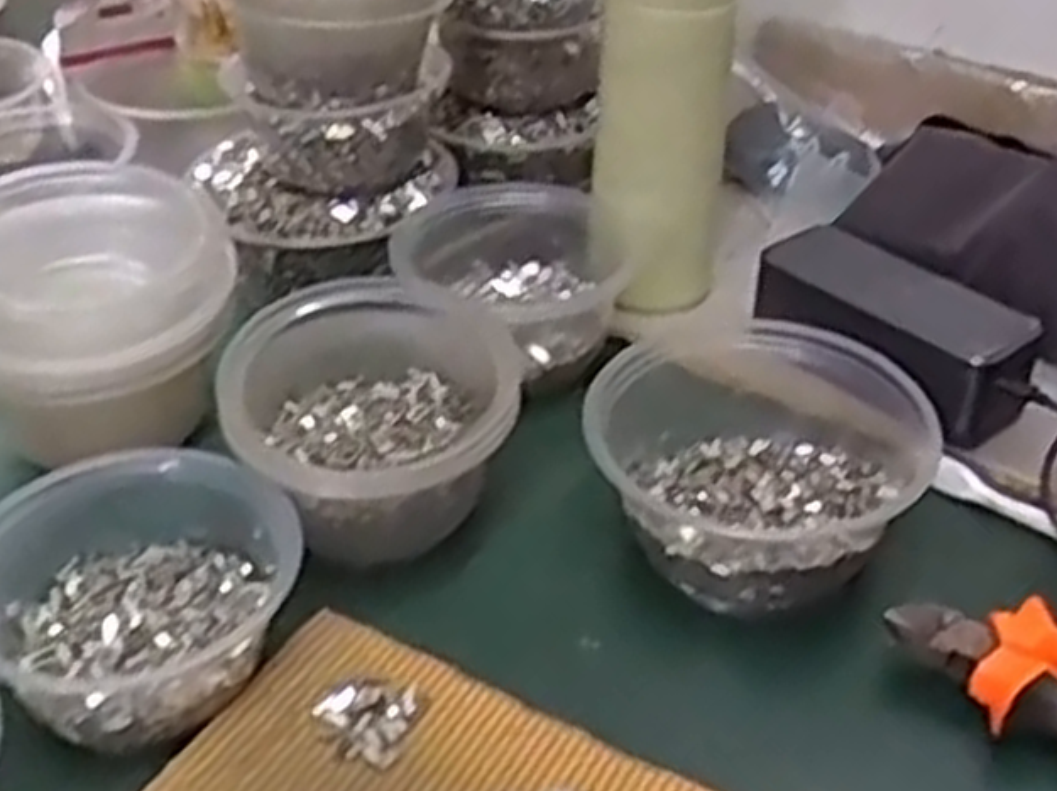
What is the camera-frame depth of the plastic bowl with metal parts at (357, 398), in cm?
55.1
